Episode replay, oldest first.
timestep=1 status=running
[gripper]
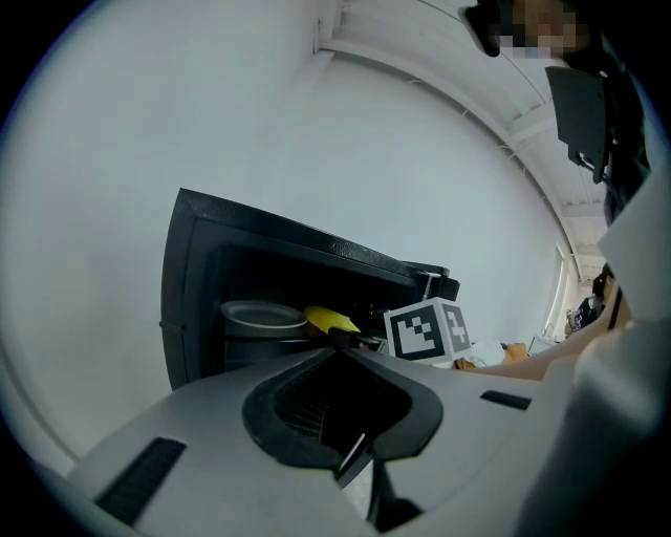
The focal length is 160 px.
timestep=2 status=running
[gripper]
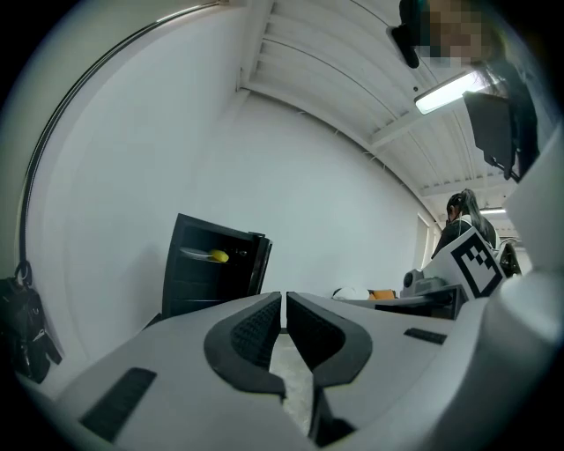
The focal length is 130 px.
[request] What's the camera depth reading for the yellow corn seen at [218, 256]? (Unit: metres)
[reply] 0.621
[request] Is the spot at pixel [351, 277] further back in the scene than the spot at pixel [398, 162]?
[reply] no
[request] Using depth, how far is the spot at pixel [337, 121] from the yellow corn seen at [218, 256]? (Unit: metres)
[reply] 2.068
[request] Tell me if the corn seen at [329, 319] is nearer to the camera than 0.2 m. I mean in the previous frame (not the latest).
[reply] no
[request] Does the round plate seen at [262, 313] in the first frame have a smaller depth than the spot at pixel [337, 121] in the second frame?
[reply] yes
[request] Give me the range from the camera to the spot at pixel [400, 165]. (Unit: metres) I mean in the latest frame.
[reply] 1.876
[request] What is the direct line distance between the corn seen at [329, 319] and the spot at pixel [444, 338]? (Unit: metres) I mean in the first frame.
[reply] 0.217
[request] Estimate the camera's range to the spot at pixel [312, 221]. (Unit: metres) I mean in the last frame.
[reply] 1.444
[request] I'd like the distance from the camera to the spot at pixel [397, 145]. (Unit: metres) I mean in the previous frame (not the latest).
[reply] 0.580
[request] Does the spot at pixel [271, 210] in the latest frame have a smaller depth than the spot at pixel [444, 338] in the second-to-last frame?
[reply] no
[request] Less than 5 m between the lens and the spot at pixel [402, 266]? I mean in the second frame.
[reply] yes
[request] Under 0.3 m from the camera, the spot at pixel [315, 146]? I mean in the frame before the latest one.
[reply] no
